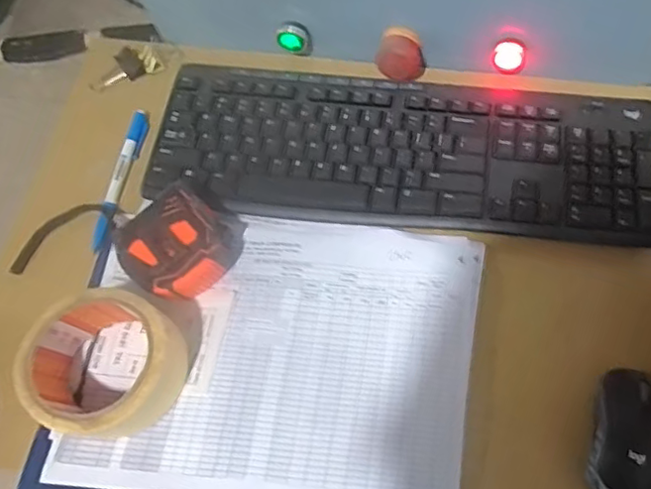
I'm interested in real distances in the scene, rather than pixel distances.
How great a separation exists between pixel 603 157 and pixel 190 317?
360 millimetres

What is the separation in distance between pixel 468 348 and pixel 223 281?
203 millimetres

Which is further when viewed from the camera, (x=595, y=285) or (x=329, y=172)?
(x=329, y=172)

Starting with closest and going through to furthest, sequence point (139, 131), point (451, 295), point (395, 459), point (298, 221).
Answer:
point (395, 459)
point (451, 295)
point (298, 221)
point (139, 131)

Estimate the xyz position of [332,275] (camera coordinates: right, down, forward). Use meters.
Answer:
(0.010, 0.026, 0.467)

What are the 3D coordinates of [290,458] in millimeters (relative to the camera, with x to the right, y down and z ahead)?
(-21, 153, 411)

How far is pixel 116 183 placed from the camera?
541mm

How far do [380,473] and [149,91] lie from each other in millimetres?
409

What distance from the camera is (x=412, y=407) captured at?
41.1cm

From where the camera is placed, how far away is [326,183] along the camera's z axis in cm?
48.7

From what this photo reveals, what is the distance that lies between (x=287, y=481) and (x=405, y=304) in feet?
0.51

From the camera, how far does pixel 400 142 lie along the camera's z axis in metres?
0.49

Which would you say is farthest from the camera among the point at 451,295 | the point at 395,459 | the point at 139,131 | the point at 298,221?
the point at 139,131

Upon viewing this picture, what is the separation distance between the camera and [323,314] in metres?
0.45

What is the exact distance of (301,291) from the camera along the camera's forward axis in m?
0.47

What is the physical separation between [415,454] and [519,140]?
0.27m

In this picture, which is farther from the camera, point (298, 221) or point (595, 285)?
point (298, 221)

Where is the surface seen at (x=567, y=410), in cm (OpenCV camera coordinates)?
(17.7, 12.1, 38.6)

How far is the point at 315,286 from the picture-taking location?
46.5 centimetres

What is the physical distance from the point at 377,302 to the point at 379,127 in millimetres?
155

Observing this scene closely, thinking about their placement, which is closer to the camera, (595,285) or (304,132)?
(595,285)

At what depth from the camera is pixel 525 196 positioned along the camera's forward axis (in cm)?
45.0

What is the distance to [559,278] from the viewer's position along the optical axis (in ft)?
1.41
